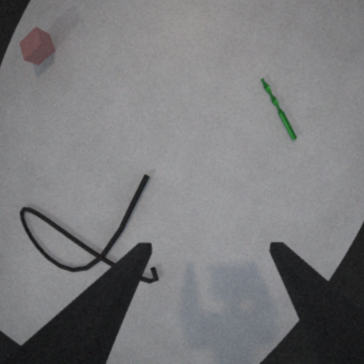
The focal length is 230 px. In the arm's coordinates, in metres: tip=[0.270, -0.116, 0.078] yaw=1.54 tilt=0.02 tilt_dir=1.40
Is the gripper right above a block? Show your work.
Block: at (37, 46)
Going straight down, the gripper lands at: (208, 188)
Gap right in the image ≈ -0.185 m
Gap up in the image ≈ 0.160 m
Image right, in the arm's axes = (cos(yaw), sin(yaw)) = (cos(1.54), sin(1.54)) = (0.031, 1.000)
Image up, in the arm's axes = (-sin(yaw), cos(yaw)) = (-1.000, 0.031)
Move = gap right × image right + gap up × image up = -0.185 × (0.031, 1.000) + 0.160 × (-1.000, 0.031) = (-0.166, -0.180) m
Target = tip + move = (0.270, -0.116) + (-0.166, -0.180) = (0.104, -0.296) m
Distance to move = √((-0.166)² + (-0.180)²) = 0.245 m
Lined up (within 0.02 m)? 0.245 ≥ 0.02, so no
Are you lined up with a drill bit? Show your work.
Drill bit: at (280, 110)
Going straight down, the gripper lands at: (208, 188)
Gap right in the image ≈ 0.072 m
Gap up in the image ≈ 0.079 m
Image right, in the arm's axes = (cos(yaw), sin(yaw)) = (cos(1.54), sin(1.54)) = (0.031, 1.000)
Image up, in the arm's axes = (-sin(yaw), cos(yaw)) = (-1.000, 0.031)
Move = gap right × image right + gap up × image up = 0.072 × (0.031, 1.000) + 0.079 × (-1.000, 0.031) = (-0.077, 0.074) m
Target = tip + move = (0.270, -0.116) + (-0.077, 0.074) = (0.193, -0.042) m
Distance to move = √((-0.077)² + 0.074²) = 0.107 m
Lined up (within 0.02 m)? 0.107 ≥ 0.02, so no
